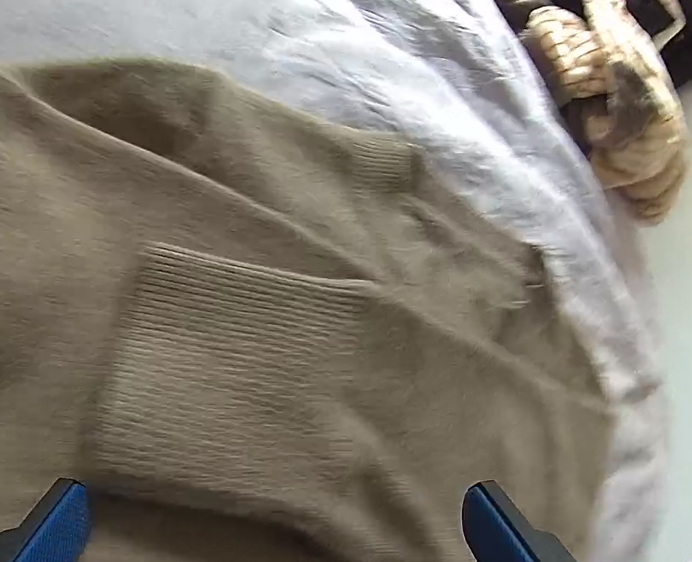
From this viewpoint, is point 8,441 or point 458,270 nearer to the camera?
point 8,441

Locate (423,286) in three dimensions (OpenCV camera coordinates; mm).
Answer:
(38, 2, 218)

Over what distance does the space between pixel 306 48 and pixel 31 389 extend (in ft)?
0.703

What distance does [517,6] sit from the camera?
20.84 inches

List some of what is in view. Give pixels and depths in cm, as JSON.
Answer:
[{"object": "taupe fuzzy knit sweater", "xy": [243, 367], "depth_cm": 14.0}]

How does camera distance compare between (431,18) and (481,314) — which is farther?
(431,18)

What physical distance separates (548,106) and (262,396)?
0.523 metres

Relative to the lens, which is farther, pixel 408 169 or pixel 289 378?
pixel 408 169

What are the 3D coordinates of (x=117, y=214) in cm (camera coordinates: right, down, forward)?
(-7.1, -2.3, 12.7)

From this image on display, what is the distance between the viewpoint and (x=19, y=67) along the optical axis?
11.4 cm

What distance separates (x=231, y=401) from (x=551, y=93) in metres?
0.586

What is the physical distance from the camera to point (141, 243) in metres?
0.131

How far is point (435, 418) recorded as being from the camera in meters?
0.204

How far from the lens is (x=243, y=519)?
12.6cm

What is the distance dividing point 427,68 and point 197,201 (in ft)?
0.766

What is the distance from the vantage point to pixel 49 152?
11.4 centimetres

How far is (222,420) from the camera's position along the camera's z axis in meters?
0.128

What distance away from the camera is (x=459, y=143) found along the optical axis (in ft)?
0.938
